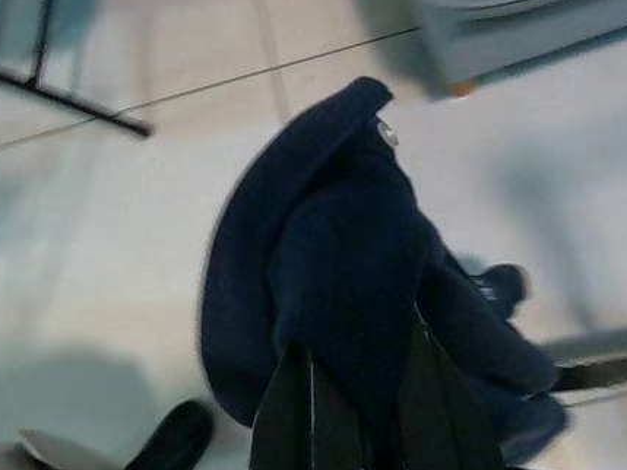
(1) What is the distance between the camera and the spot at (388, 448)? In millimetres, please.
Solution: About 75 millimetres.
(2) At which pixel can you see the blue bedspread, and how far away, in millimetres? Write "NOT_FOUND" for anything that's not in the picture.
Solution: NOT_FOUND
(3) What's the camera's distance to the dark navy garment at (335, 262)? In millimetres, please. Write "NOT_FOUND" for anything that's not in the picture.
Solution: About 93 millimetres.
